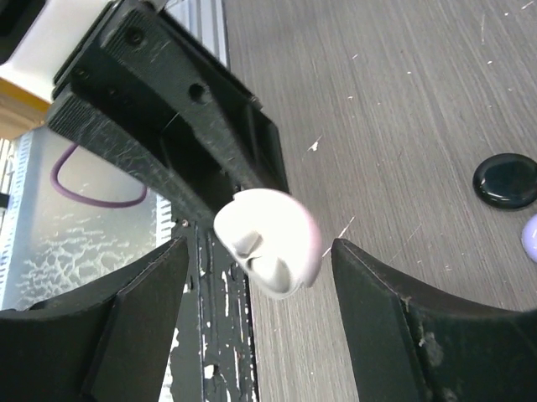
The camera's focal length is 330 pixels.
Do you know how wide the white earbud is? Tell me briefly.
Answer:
That'd be about 0.047 meters.
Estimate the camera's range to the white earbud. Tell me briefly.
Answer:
The white earbud sits about 0.127 meters away.
